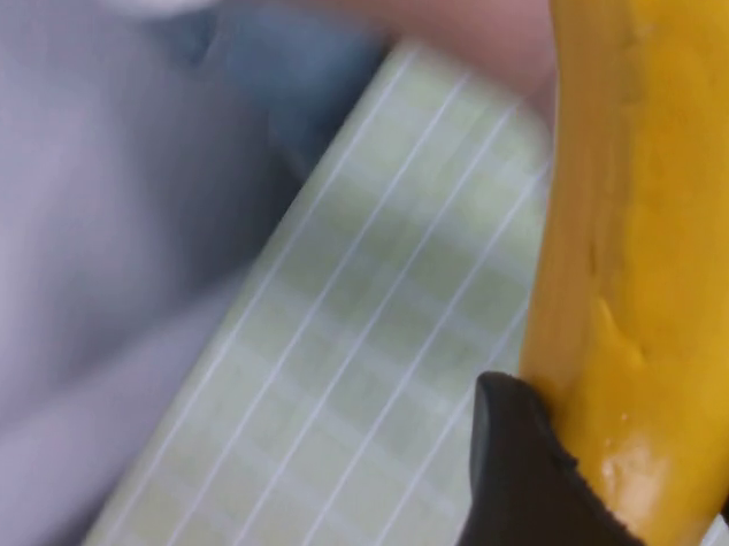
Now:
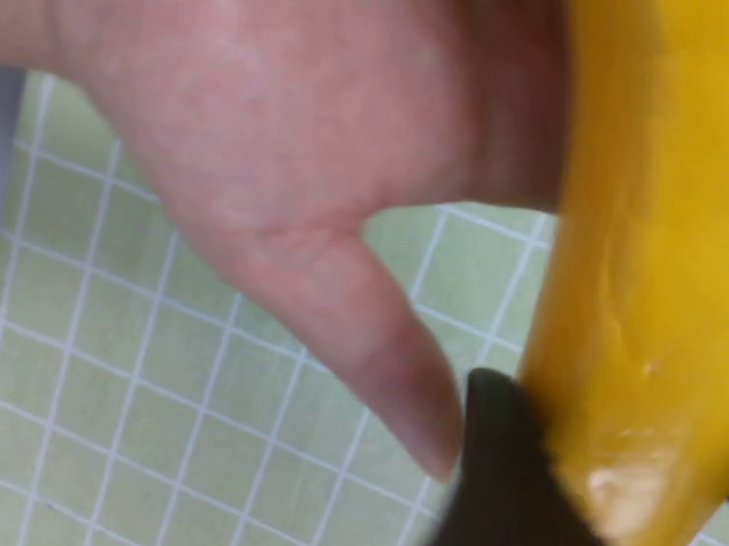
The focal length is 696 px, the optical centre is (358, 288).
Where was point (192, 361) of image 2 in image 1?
[370, 402]
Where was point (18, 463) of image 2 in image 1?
[195, 465]
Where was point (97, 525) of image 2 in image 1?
[245, 532]
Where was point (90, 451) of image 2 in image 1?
[261, 463]
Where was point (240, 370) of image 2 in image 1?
[407, 416]
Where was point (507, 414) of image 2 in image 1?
on the gripper
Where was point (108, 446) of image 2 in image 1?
[278, 462]
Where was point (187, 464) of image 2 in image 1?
[342, 488]
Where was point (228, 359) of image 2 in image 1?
[399, 405]
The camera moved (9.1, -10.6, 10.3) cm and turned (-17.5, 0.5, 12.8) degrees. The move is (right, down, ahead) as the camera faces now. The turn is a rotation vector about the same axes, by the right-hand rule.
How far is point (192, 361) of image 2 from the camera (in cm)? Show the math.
In image 1: (370, 402)
Lens distortion: small
Without the rotation = (370, 402) rotated by (17.5, -0.5, -12.8) degrees = (365, 185)
Parallax in y = 185 - 361 = -176 px
Pixels from centre = 185 - 288 = -103 px
Depth = (focal length × move down - pixels from centre × move ahead) / parallax = (696 × (-10.6) - (-103) × 10.3) / (-176) = (-7377.6 - (-1060.9)) / (-176) = -6316.7 / (-176) = 35.9 cm
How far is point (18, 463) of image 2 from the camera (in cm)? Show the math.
In image 1: (195, 465)
Lens distortion: small
Without the rotation = (195, 465) rotated by (17.5, -0.5, -12.8) degrees = (213, 282)
Parallax in x = 213 - 18 = 195 px
Pixels from centre = 213 - 358 = -145 px
Depth = (focal length × move right - pixels from centre × move ahead) / parallax = (696 × 9.1 - (-145) × 10.3) / 195 = (6333.6 - (-1493.5)) / 195 = 7827.1 / 195 = 40.1 cm
